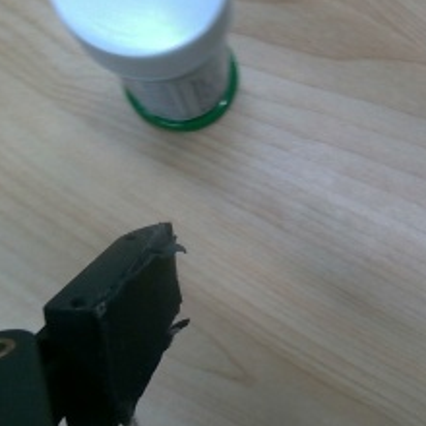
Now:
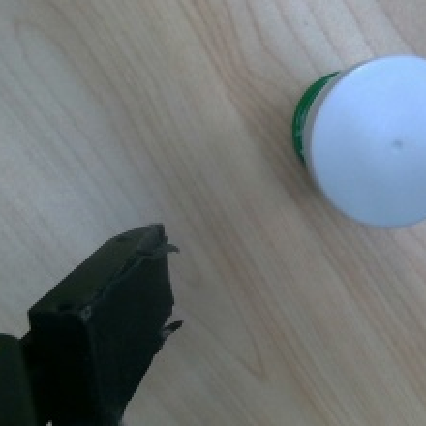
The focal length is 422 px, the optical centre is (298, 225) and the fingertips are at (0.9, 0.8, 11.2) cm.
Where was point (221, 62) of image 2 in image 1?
[39, 83]
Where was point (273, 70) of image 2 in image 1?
[87, 65]
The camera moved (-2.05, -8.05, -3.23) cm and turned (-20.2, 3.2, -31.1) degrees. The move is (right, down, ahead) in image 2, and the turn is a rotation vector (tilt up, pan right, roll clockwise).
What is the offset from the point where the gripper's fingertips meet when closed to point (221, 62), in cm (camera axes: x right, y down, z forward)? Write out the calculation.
In image 1: (39, 83)
Lens distortion: small
With the camera's turn undone = (39, 83) rotated by (20.2, -3.2, 31.1) degrees = (121, -294)
Parallax in y = -294 − 62 = -356 px
Pixels from centre = -294 − 225 = -519 px
Depth = (focal length × move down − pixels from centre × move ahead) / parallax = (422 × (-8.05) − (-519) × (-3.23)) / (-356) = (-3397.1 − 1676.37) / (-356) = -5073.47 / (-356) = 14.3 cm
Right of the camera = (x − centre x) × depth / focal length = (221 − 298) × 14.3 / 422 = -2.6 cm
Down from the camera = (y − centre y) × depth / focal length = (62 − 225) × 14.3 / 422 = -5.5 cm
Offset = (right, down, depth) − fingertips = (-2.6, -5.5, 14.3) − (0.9, 0.8, 11.2) = (-3.5, -6.3, 3.1) cm
Between the fingers? no
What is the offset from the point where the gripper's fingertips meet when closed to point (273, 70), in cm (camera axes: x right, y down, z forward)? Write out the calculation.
In image 1: (87, 65)
Lens distortion: small
With the camera's turn undone = (87, 65) rotated by (20.2, -3.2, 31.1) degrees = (189, -279)
Parallax in y = -279 − 70 = -349 px
Pixels from centre = -279 − 225 = -504 px
Depth = (focal length × move down − pixels from centre × move ahead) / parallax = (422 × (-8.05) − (-504) × (-3.23)) / (-349) = (-3397.1 − 1627.92) / (-349) = -5025.02 / (-349) = 14.4 cm
Right of the camera = (x − centre x) × depth / focal length = (273 − 298) × 14.4 / 422 = -0.9 cm
Down from the camera = (y − centre y) × depth / focal length = (70 − 225) × 14.4 / 422 = -5.3 cm
Offset = (right, down, depth) − fingertips = (-0.9, -5.3, 14.4) − (0.9, 0.8, 11.2) = (-1.8, -6.1, 3.2) cm
Between the fingers? no
